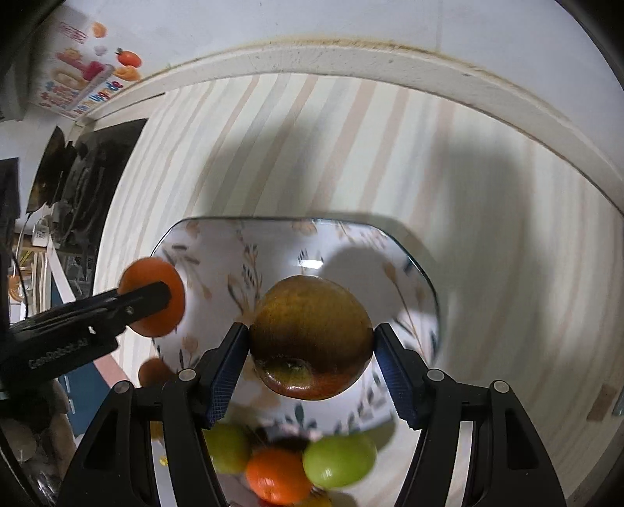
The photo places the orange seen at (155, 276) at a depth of 14.6 centimetres.
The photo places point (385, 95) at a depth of 18.3 centimetres.
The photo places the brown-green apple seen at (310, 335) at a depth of 9.4 centimetres.
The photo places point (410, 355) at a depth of 8.3 centimetres.
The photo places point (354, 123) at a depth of 19.0 centimetres.
